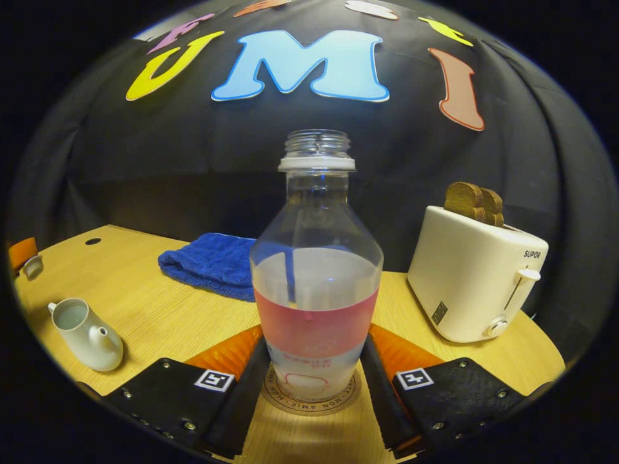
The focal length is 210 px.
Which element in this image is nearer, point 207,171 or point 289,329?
point 289,329

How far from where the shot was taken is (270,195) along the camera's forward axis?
364 mm

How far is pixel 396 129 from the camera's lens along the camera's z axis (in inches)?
12.43

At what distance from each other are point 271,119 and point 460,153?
393mm

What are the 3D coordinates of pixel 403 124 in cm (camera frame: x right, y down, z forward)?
(17.9, -23.7, 31.1)

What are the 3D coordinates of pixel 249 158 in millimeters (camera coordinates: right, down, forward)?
(-109, -154, 343)

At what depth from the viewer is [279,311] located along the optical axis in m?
0.077

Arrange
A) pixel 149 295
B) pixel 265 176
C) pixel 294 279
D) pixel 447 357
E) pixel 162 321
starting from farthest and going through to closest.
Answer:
pixel 265 176 > pixel 149 295 > pixel 162 321 > pixel 447 357 > pixel 294 279

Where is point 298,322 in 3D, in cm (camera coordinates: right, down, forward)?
(-0.5, 4.1, 7.4)

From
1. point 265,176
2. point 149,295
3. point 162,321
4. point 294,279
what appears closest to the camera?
point 294,279

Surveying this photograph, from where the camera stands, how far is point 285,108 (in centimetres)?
31.2

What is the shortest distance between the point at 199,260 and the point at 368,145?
1.172 ft

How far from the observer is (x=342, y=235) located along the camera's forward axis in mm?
81

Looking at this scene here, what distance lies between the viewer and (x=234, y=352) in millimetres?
93

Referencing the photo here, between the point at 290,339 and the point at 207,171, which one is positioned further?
the point at 207,171

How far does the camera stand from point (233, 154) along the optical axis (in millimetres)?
341

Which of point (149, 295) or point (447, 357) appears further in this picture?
point (149, 295)

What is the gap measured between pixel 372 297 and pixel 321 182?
0.196 ft

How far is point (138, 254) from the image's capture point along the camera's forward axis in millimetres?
320

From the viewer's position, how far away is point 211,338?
172 mm

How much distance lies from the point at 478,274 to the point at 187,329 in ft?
1.032

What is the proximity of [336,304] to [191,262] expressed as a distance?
0.896 feet

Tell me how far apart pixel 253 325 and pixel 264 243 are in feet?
0.569
